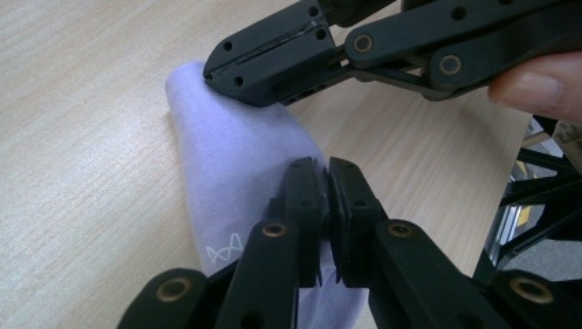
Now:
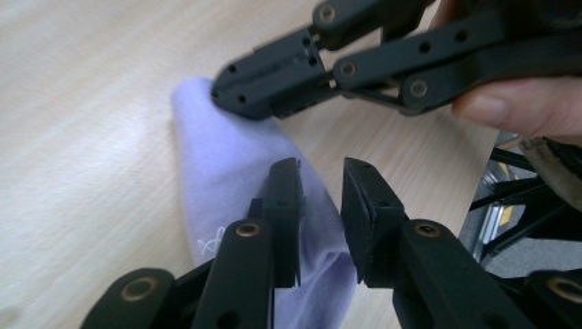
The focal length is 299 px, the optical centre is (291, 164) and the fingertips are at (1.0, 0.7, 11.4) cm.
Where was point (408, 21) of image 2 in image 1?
out of view
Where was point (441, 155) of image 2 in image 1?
[465, 152]
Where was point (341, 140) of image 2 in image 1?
[356, 135]
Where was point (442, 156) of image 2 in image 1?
[467, 153]
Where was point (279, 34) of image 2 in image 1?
[282, 8]
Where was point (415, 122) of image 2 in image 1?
[437, 115]
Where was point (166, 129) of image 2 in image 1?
[164, 123]
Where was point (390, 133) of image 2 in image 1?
[410, 127]
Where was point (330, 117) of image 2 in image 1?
[344, 108]
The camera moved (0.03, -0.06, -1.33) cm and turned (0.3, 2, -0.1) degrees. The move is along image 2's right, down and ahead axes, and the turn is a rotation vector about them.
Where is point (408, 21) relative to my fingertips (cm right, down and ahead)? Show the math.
Match in image 1: out of view, so can't triangulate
Depth by eye ~ 11.9 cm
Right of the camera = (x - centre x) * depth / focal length = (408 - 291) * 11.9 / 299 = 4.7 cm
Down from the camera = (y - centre y) * depth / focal length = (21 - 164) * 11.9 / 299 = -5.7 cm
Offset = (right, down, depth) - fingertips = (4.7, -5.7, 11.9) - (1.0, 0.7, 11.4) = (3.7, -6.4, 0.5) cm
Between the fingers? no
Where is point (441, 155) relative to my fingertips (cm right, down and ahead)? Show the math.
Match in image 1: (465, 152)
Lens distortion: small, but the shift is too small to rely on once the turn is undone
Depth by eye ~ 19.6 cm
Right of the camera = (x - centre x) * depth / focal length = (441 - 291) * 19.6 / 299 = 9.8 cm
Down from the camera = (y - centre y) * depth / focal length = (155 - 164) * 19.6 / 299 = -0.6 cm
Offset = (right, down, depth) - fingertips = (9.8, -0.6, 19.6) - (1.0, 0.7, 11.4) = (8.8, -1.3, 8.2) cm
Between the fingers? no
